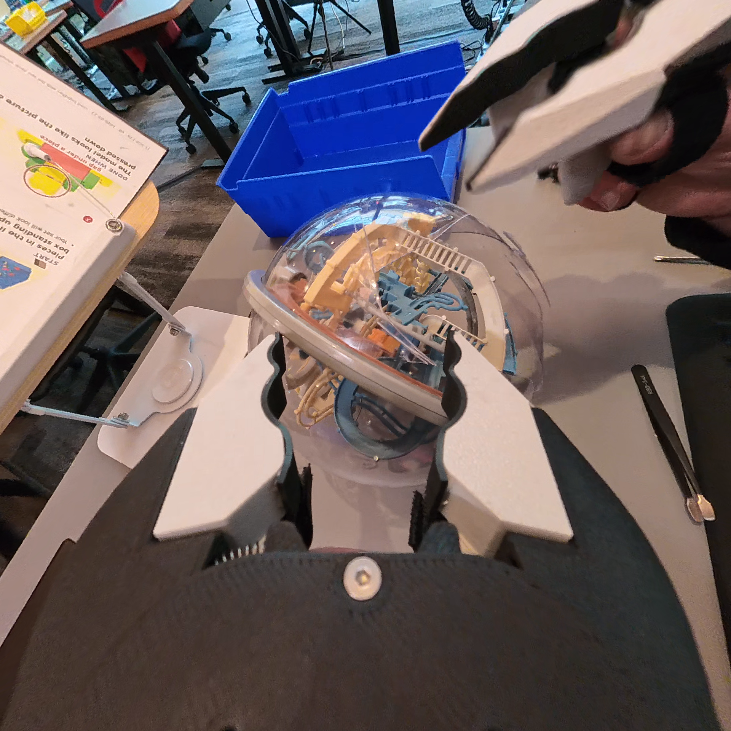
Q1. Depth estimate for the spot at (442, 284), please. [centimeters]
A1. It's roughly 15.6cm from the lens.

Q2. I'm checking: the spot at (343, 471) further than 60cm from the camera? (Y/N)
A2. N

Q3. How far back from the lens is the spot at (452, 186) in centimeters?
A3. 35.2cm from the camera.

Q4. How far is the spot at (343, 471) to the spot at (273, 444) in centimeters?
A4. 23.3cm

